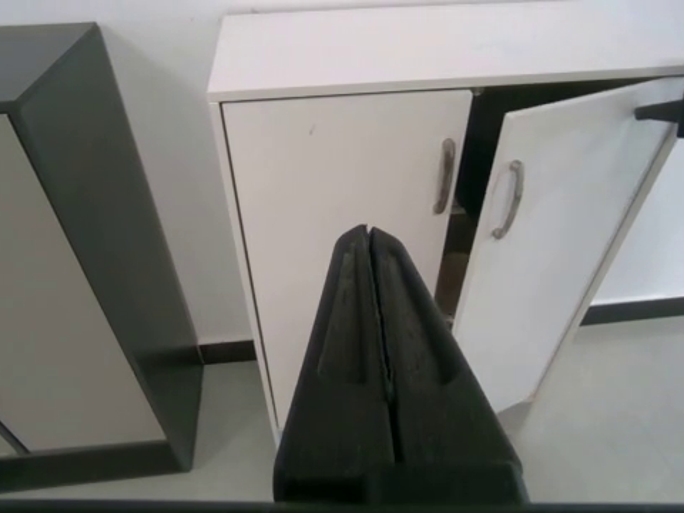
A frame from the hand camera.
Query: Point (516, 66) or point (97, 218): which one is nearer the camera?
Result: point (516, 66)
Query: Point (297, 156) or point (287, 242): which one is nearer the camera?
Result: point (297, 156)
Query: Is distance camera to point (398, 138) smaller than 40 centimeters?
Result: No.
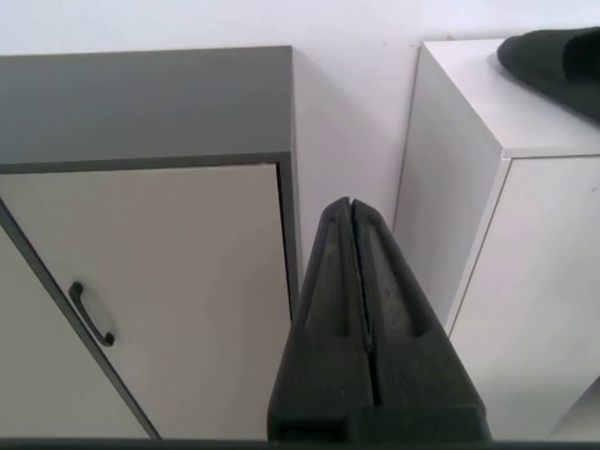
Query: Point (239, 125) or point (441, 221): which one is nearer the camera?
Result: point (239, 125)
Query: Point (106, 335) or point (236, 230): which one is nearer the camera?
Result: point (236, 230)
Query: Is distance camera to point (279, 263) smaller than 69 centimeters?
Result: Yes.
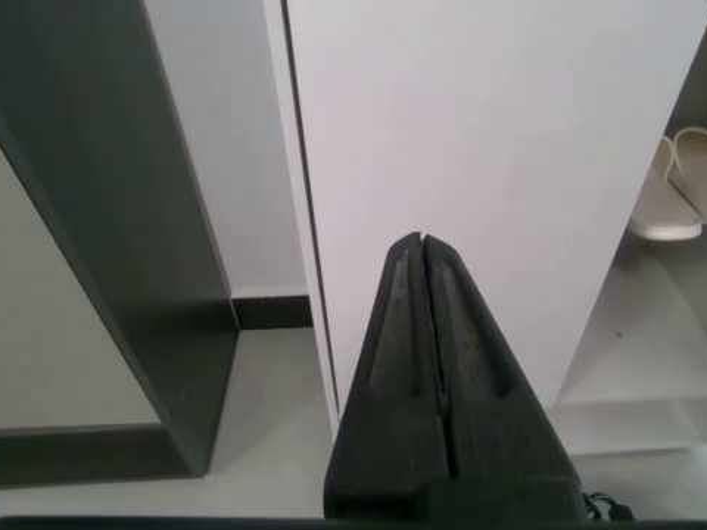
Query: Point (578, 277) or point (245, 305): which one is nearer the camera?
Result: point (578, 277)
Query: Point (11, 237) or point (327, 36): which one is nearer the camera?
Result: point (327, 36)
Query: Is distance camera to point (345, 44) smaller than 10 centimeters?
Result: No.
